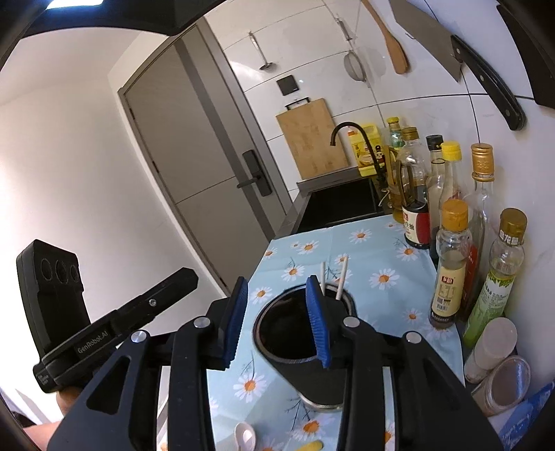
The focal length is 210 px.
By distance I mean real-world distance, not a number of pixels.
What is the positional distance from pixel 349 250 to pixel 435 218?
0.803 feet

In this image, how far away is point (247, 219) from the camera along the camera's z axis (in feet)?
4.544

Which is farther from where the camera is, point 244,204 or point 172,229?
point 172,229

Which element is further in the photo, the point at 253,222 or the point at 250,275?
the point at 250,275

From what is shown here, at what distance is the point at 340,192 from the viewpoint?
99.3cm

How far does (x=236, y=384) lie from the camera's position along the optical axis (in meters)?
0.303

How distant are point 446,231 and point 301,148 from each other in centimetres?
92.4

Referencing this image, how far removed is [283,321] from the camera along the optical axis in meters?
0.237

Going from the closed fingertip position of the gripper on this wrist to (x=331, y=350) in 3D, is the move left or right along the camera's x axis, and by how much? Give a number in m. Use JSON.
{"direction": "right", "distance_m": 0.020}

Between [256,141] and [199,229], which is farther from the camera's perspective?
[199,229]

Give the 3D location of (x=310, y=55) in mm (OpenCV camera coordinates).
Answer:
(168, -832, 749)

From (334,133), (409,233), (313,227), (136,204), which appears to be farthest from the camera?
(136,204)

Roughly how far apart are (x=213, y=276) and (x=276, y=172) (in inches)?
43.15

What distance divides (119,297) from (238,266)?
939mm

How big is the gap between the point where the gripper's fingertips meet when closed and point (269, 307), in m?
0.113

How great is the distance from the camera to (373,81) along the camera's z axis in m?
0.647

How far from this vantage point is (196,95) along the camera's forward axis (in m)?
1.021

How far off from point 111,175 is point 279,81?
1.235 metres

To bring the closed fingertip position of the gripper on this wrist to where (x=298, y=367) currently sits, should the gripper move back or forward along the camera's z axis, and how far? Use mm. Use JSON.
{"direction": "forward", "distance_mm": 25}

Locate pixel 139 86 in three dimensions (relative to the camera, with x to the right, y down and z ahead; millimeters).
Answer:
(-972, -1037, 1031)

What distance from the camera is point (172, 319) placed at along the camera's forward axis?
135.4cm

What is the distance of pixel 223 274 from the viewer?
1.744m

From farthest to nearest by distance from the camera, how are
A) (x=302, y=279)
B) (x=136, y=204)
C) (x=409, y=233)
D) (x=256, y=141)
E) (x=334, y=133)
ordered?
(x=136, y=204), (x=256, y=141), (x=334, y=133), (x=302, y=279), (x=409, y=233)

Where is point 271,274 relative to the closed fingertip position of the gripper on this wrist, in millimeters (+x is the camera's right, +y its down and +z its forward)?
(-11, 83, 442)

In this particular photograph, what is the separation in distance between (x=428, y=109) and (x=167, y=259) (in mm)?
1689

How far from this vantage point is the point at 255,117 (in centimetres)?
100.6

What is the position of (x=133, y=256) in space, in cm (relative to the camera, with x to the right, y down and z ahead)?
(-95.9, 17.5, 120.4)
